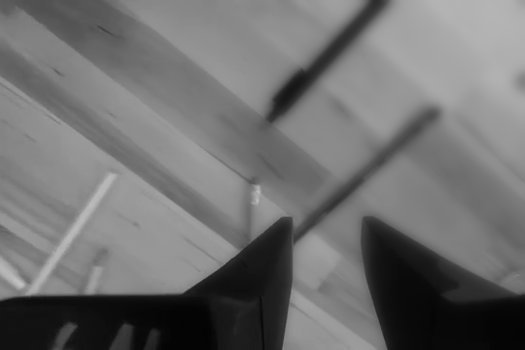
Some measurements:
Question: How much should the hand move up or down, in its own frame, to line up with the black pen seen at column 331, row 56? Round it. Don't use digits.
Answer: up: six centimetres

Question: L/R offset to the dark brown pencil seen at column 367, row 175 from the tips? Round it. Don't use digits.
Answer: right: four centimetres

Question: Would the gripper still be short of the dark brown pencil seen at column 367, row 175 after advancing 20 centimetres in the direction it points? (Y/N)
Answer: N

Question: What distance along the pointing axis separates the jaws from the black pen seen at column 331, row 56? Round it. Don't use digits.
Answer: fourteen centimetres

